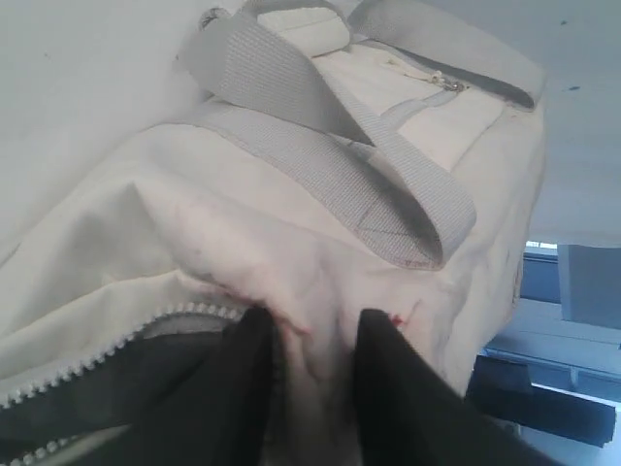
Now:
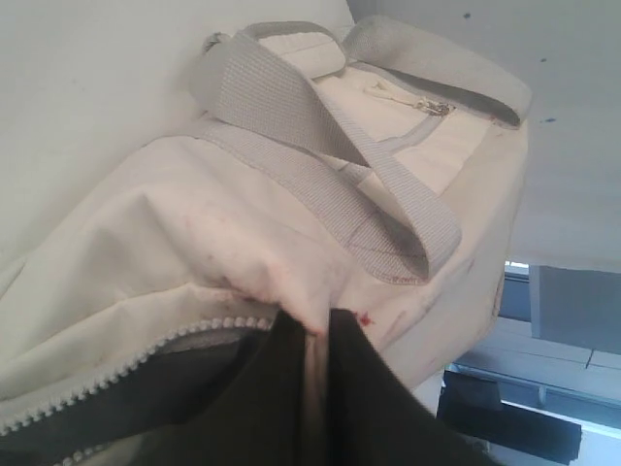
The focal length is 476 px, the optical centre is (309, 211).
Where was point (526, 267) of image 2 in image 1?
[554, 247]
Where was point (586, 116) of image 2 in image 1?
[611, 83]
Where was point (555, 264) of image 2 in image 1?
[581, 243]
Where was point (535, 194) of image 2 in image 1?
[557, 170]
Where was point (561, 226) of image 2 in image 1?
[586, 203]
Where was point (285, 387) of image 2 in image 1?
on the gripper
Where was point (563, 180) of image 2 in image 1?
[587, 153]
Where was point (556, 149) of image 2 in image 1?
[579, 120]
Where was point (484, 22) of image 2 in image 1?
out of view
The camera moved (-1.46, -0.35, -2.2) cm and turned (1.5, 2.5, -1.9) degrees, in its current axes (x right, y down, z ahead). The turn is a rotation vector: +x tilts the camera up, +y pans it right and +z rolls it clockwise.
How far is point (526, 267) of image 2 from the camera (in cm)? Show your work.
In image 1: (554, 247)
Lens distortion: small
With the camera's turn undone = (554, 247) rotated by (-1.5, -2.5, 1.9) degrees = (527, 266)
Parallax in x = 527 − 526 = 1 px, too small to triangulate
Estimated depth ≈ 81.7 cm
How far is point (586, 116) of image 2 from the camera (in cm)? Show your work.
In image 1: (611, 83)
Lens distortion: small
With the camera's turn undone = (611, 83) rotated by (-1.5, -2.5, 1.9) degrees = (585, 109)
Parallax in y = 109 − 116 = -7 px, too small to triangulate
Estimated depth ≈ 51.9 cm
